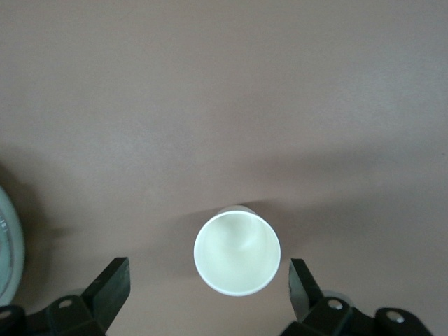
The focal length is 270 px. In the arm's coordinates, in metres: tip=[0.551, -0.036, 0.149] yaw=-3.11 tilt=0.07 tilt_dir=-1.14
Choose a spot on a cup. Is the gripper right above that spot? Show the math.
Cup: at (236, 245)
Going straight down, the gripper lands at: (221, 221)
Offset right in the picture ≈ 0.017 m
Offset up in the picture ≈ -0.029 m
Picture right, in the arm's axes = (cos(yaw), sin(yaw)) = (cos(-3.11), sin(-3.11)) = (-1.000, -0.032)
Picture up, in the arm's axes = (-sin(yaw), cos(yaw)) = (0.032, -1.000)
Move = offset right × picture right + offset up × picture up = 0.017 × (-1.000, -0.032) + (-0.029) × (0.032, -1.000) = (-0.018, 0.028) m
Target = tip + move = (0.551, -0.036) + (-0.018, 0.028) = (0.533, -0.008) m
Distance to move = √((-0.018)² + 0.028²) = 0.033 m
Lined up (within 0.02 m)? 0.033 ≥ 0.02, so no
